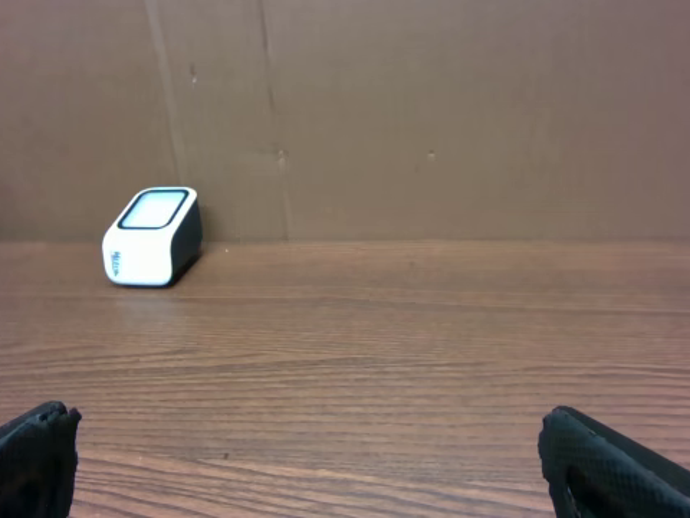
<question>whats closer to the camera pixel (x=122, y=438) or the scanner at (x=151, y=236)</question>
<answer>Pixel (x=122, y=438)</answer>
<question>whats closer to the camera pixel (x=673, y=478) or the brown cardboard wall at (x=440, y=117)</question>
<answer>Pixel (x=673, y=478)</answer>
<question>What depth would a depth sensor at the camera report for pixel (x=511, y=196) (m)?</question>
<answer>About 0.591 metres</answer>
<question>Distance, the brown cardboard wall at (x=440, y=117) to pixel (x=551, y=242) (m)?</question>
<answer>About 0.211 metres</answer>
